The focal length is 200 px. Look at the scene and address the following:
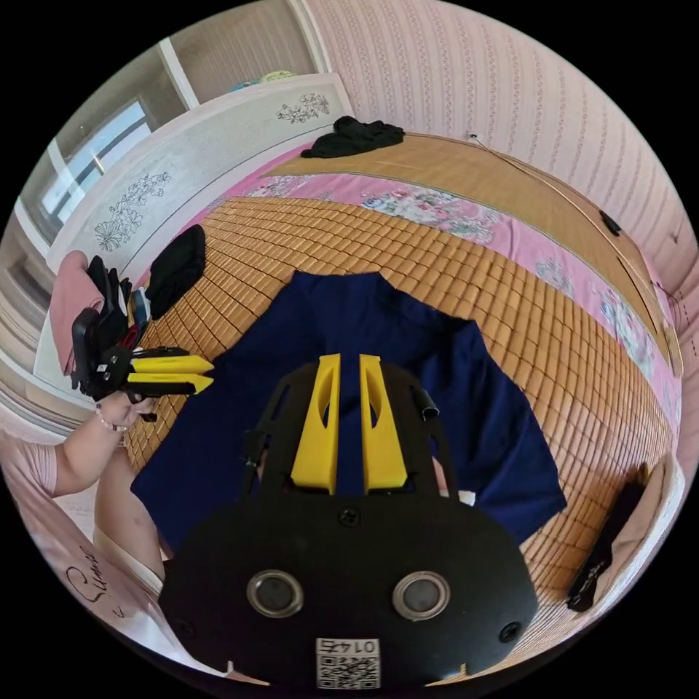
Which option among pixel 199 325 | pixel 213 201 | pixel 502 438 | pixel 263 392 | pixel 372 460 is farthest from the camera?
pixel 213 201

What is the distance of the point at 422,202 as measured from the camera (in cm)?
38.8

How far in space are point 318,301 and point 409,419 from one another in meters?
0.262

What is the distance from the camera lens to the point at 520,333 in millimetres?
236

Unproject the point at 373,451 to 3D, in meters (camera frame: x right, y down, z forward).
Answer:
(0.008, 0.032, 0.066)

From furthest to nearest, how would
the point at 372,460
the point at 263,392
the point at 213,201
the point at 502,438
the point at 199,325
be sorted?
the point at 213,201, the point at 199,325, the point at 263,392, the point at 502,438, the point at 372,460

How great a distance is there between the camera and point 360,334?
10.67 inches

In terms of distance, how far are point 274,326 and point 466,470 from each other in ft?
1.062

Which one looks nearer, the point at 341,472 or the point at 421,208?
the point at 341,472

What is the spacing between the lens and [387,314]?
0.275 meters

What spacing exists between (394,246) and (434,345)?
0.212m

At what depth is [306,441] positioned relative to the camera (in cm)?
6.9

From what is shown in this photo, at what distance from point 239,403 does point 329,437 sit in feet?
0.810

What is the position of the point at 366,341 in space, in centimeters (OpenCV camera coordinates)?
(2.0, -2.3, 26.6)

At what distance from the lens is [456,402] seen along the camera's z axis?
0.704 ft

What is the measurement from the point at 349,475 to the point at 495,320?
288mm

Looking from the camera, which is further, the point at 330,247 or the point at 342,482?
the point at 330,247

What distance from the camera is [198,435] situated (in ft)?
0.831

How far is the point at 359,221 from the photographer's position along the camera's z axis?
15.06 inches

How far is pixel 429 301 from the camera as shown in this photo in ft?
0.914

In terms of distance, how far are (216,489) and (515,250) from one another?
0.670 m

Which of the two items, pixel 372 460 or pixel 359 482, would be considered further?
pixel 359 482

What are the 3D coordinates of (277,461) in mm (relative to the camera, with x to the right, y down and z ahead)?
(-25, 35, 62)
